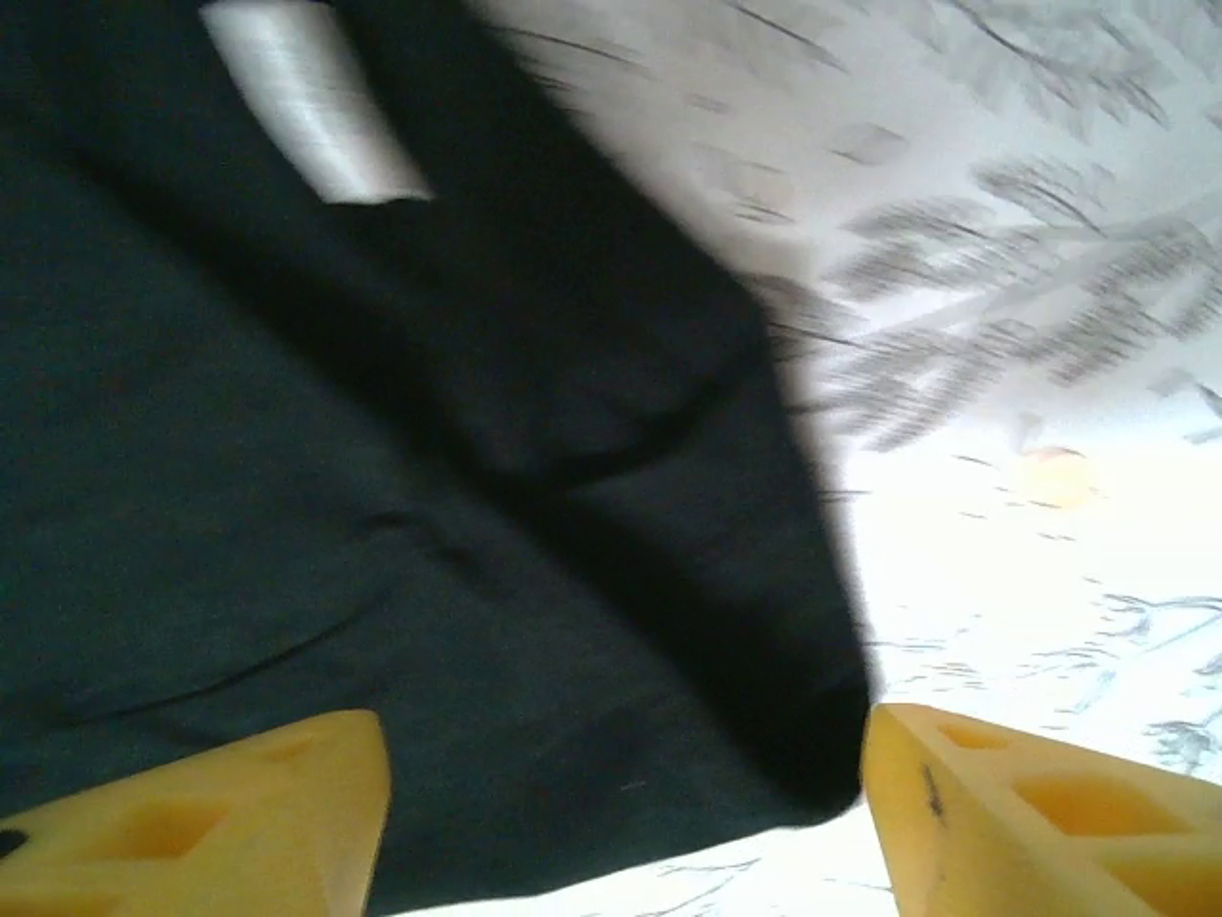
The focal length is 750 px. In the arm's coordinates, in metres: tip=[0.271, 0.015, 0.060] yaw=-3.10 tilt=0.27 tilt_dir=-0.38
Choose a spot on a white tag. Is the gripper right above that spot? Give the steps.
White tag: at (287, 52)
Going straight down, the gripper lands at: (684, 569)
Offset right in the picture ~ -0.065 m
Offset up in the picture ~ 0.089 m
Picture right, in the arm's axes = (cos(yaw), sin(yaw)) = (cos(-3.10), sin(-3.10)) = (-0.999, -0.042)
Picture up, in the arm's axes = (-sin(yaw), cos(yaw)) = (0.042, -0.999)
Move = offset right * picture right + offset up * picture up = -0.065 * (-0.999, -0.042) + 0.089 * (0.042, -0.999) = (0.069, -0.086) m
Target = tip + move = (0.271, 0.015) + (0.069, -0.086) = (0.340, -0.071) m
Length of the move = sqrt(0.069**2 + (-0.086)**2) = 0.110 m
Lined up (within 0.02 m)? 0.110 >= 0.02, so no
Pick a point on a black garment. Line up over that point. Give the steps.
Black garment: at (447, 467)
Going straight down, the gripper lands at: (684, 569)
Offset right in the picture ~ -0.044 m
Offset up in the picture ~ 0.017 m
Picture right, in the arm's axes = (cos(yaw), sin(yaw)) = (cos(-3.10), sin(-3.10)) = (-0.999, -0.042)
Picture up, in the arm's axes = (-sin(yaw), cos(yaw)) = (0.042, -0.999)
Move = offset right * picture right + offset up * picture up = -0.044 * (-0.999, -0.042) + 0.017 * (0.042, -0.999) = (0.045, -0.015) m
Target = tip + move = (0.271, 0.015) + (0.045, -0.015) = (0.316, 0.000) m
Length of the move = sqrt(0.045**2 + (-0.015)**2) = 0.047 m
Lined up before moving (within 0.02 m)? 0.047 >= 0.02, so no
